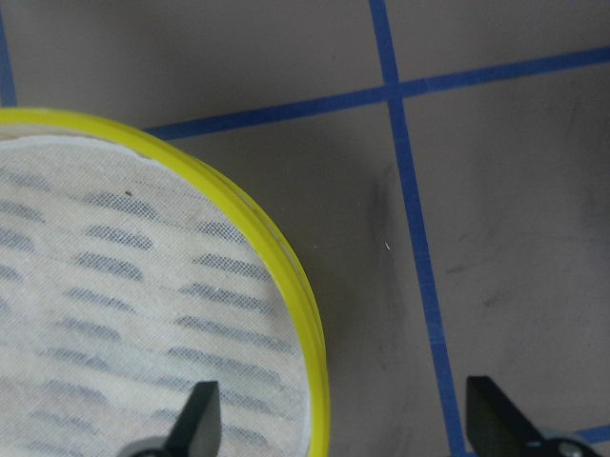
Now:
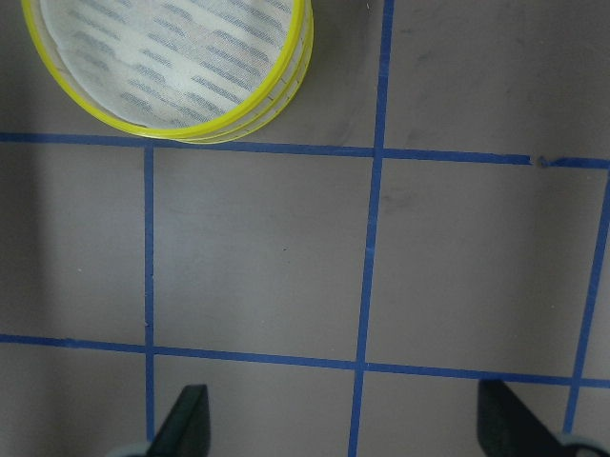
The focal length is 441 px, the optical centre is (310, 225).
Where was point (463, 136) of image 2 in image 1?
[583, 404]
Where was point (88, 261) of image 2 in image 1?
out of view
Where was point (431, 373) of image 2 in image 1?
out of view
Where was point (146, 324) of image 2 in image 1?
out of view
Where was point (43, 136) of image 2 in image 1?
out of view
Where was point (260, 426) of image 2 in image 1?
out of view
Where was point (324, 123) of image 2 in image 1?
[363, 435]
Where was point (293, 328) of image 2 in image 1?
out of view
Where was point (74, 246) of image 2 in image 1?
out of view
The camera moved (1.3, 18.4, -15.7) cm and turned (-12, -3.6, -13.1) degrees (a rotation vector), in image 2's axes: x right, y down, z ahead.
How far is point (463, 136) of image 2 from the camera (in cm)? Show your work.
Match in image 1: (583, 404)
Lens distortion: small
With the camera's turn undone = (583, 404) rotated by (12, 3.6, 13.1) degrees = (564, 365)
Shift in y = 365 − 136 = 229 px
Pixels from centre = 365 − 225 = 140 px
Depth = (focal length × move down − pixels from centre × move ahead) ÷ shift = (441 × 18.4 − 140 × (-15.7)) ÷ 229 = (8114.4 − (-2198)) ÷ 229 = 10312.4 ÷ 229 = 45.0 cm
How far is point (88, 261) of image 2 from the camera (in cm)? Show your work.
Match in image 1: out of view, so can't triangulate
Depth by eye ≈ 49.9 cm
